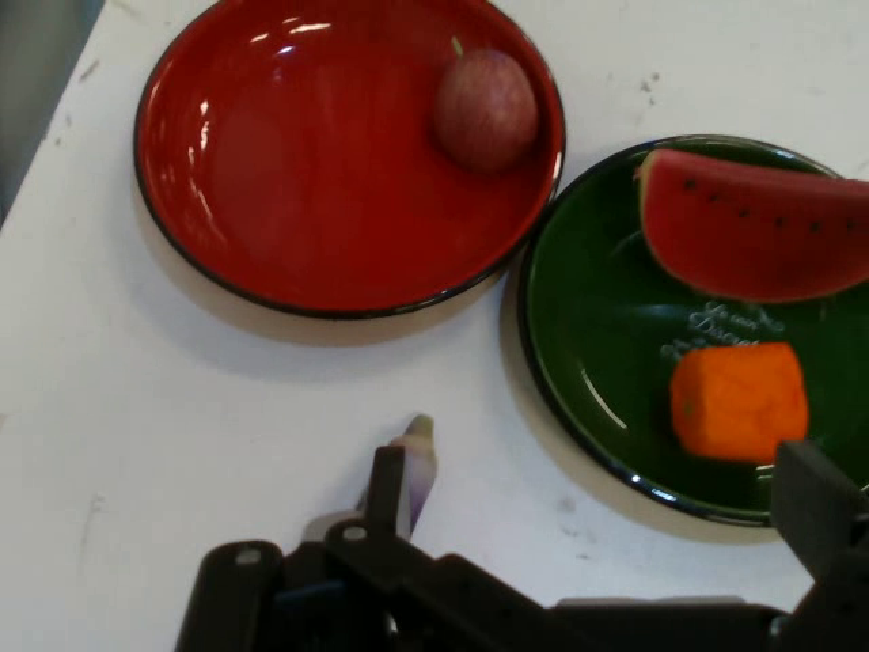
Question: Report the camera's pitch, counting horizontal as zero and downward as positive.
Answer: About 65°.

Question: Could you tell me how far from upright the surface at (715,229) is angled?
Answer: About 21°.

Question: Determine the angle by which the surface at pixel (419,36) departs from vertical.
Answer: About 63°.

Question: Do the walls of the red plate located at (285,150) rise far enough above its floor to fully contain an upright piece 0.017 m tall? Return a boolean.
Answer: True

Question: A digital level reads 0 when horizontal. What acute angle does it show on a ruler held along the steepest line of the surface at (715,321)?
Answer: About 1°.

